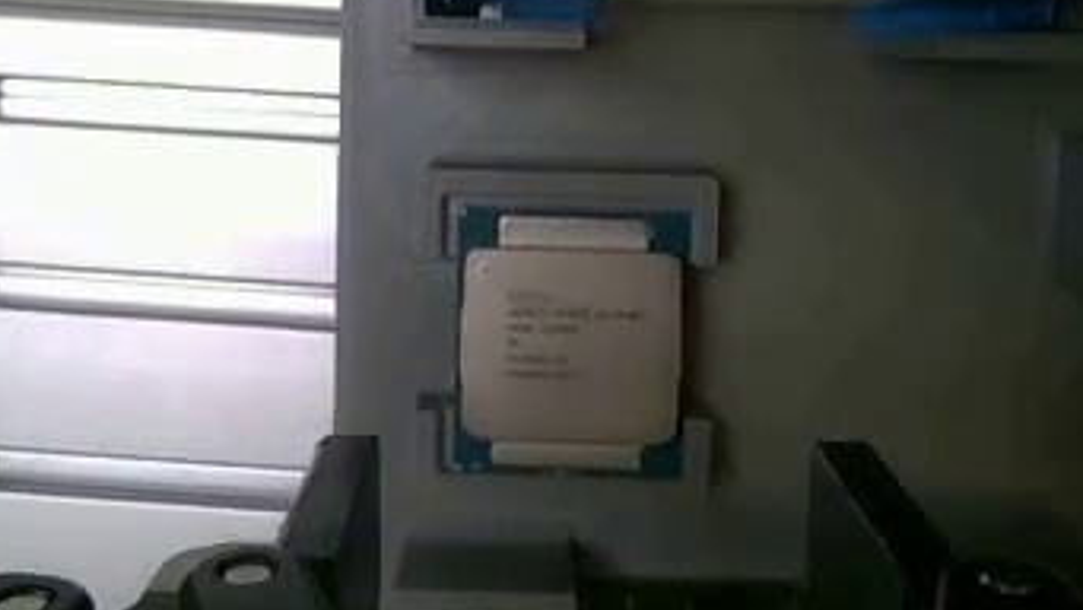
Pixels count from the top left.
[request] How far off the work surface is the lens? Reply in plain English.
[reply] The camera is 0.26m above the work surface.
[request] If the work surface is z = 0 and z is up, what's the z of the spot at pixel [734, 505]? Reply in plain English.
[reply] Measured up from the work surface, the spot at pixel [734, 505] is at 0.00m.
